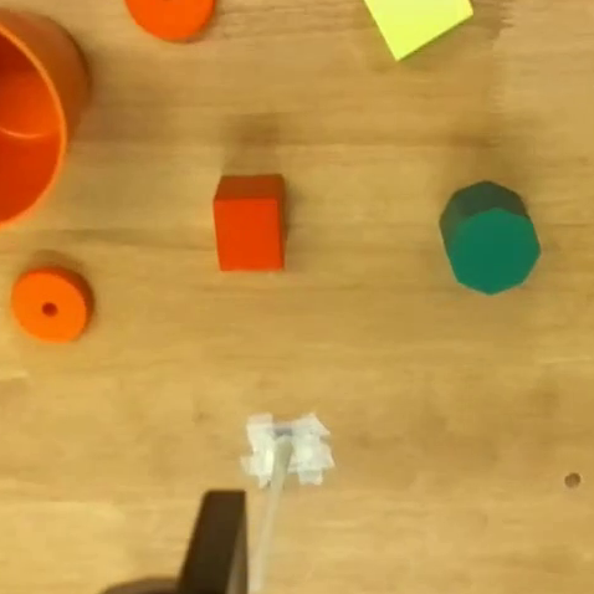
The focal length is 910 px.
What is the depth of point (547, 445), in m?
0.479
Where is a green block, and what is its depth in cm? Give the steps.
Position in the image: (493, 240)
Edges: (471, 184), (506, 290)
Size in the image = √((506 - 471)² + (290 - 184)²) = 112 px
Real size ≈ 5.0 cm
Depth = focal length × real size / size in the image = 910 × 5.0 / 112 = 40.6 cm
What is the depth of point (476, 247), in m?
0.383
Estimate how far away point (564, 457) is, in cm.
48.3
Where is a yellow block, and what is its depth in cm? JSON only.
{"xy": [416, 9], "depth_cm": 34.7}
